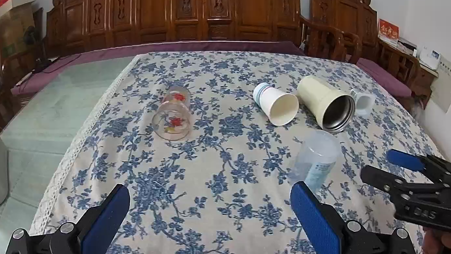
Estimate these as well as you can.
What does the white paper cup located at x=278, y=105 measure across? Give it in mm. Roughly is fine.
~57 millimetres.

